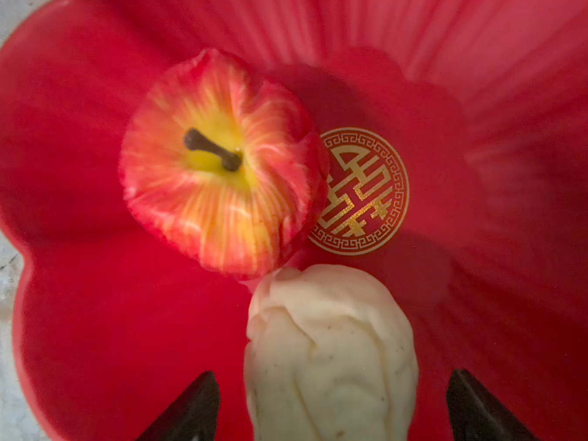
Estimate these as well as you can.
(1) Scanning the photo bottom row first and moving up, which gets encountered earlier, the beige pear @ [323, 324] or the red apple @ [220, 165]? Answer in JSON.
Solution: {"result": "the beige pear"}
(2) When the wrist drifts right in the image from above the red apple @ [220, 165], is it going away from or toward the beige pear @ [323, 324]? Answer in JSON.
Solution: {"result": "toward"}
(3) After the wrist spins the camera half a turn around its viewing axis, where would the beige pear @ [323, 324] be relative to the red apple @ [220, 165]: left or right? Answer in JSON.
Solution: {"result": "left"}
